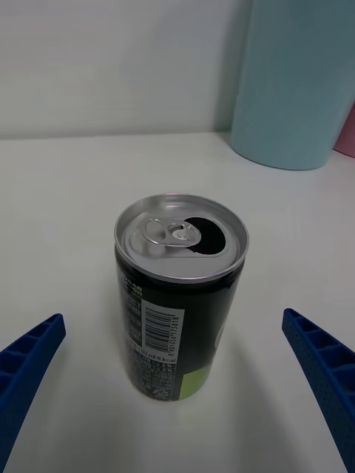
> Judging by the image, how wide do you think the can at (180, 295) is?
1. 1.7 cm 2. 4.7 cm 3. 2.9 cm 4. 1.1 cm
2. 4.7 cm
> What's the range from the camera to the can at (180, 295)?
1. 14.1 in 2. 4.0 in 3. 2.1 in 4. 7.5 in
2. 4.0 in
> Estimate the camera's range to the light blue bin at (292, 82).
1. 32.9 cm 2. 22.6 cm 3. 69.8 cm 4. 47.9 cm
1. 32.9 cm
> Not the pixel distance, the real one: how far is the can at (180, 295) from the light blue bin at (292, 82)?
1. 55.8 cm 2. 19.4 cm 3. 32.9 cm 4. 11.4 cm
3. 32.9 cm
